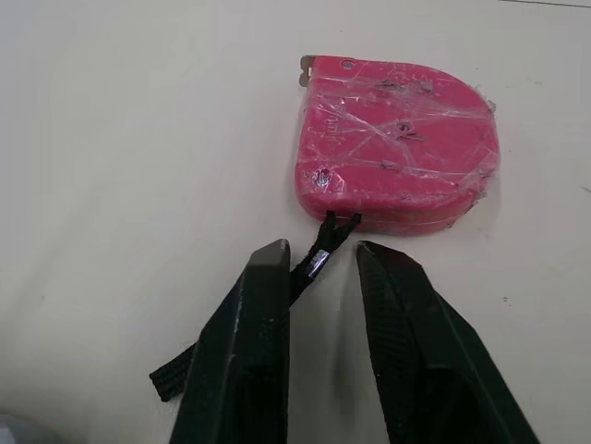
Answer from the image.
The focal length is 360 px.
Query: The point at [231, 195] is how far from the pink tape measure seen at [398, 142] (cm)?
Result: 5.3
Query: How far into the scene is the pink tape measure seen at [398, 142], counting from the camera (cm)?
Result: 10.2
Query: The point at [378, 235] — depth (cm)?
Result: 10.7
Query: The point at [414, 70] is it farther from camera than the point at [30, 339]?
Result: yes
Query: What's the camera depth reading for the point at [243, 162] (cm)?
Result: 12.0
Query: Camera-to-point at [252, 200] range (cm)?
Result: 11.2
